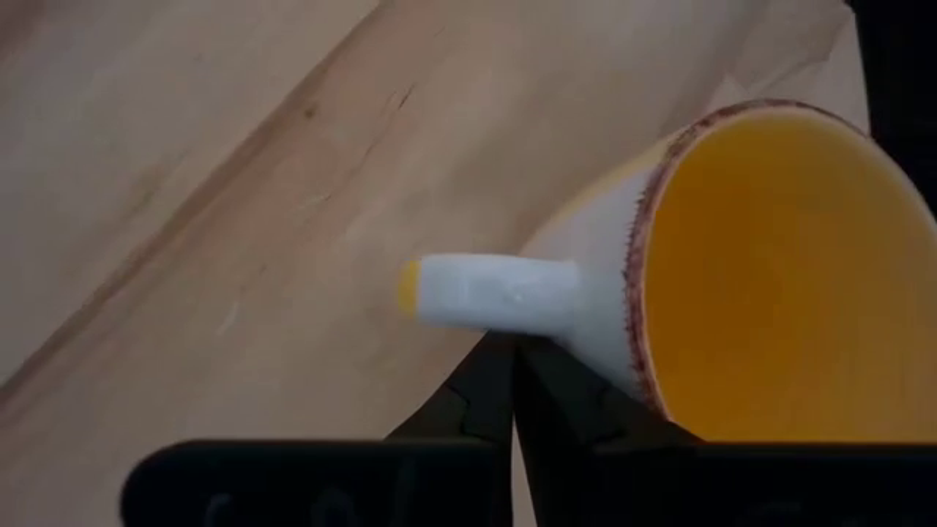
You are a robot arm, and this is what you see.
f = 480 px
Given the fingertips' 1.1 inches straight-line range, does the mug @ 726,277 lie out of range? Yes
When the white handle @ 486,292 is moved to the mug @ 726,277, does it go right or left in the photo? right
